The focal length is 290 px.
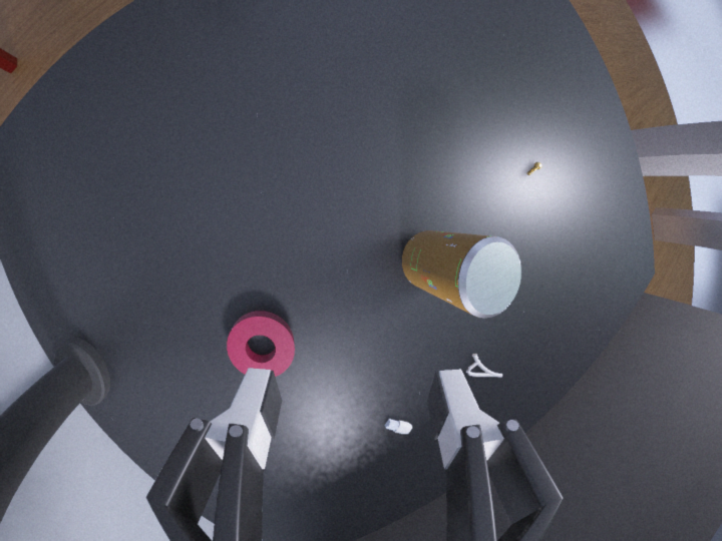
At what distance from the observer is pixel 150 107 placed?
225 mm

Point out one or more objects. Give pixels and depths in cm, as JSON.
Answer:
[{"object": "plug", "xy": [398, 426], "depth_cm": 35.0}, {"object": "can", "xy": [464, 269], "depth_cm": 20.6}, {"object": "bolt", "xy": [534, 168], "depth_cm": 34.2}]

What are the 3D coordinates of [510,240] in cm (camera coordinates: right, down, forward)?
(20.1, -4.0, 35.7)

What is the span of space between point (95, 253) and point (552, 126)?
0.639 metres

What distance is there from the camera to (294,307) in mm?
301

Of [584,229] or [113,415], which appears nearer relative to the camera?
[113,415]

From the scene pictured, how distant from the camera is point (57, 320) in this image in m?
0.225

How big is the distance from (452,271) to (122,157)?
13.74 inches

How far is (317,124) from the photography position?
0.903 ft

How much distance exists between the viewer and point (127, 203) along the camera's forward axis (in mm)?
237

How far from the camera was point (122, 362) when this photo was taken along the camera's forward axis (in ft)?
0.846

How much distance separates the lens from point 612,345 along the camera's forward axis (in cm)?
55.0

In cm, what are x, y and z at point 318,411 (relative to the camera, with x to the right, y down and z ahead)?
(-5.2, 17.2, 32.8)

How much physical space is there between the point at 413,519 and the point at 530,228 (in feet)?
2.012

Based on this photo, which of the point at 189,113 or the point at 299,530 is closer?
the point at 189,113

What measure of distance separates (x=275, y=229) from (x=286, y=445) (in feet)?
0.891

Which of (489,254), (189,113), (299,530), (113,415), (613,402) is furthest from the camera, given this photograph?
(613,402)

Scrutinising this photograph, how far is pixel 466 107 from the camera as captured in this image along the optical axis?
1.023 feet
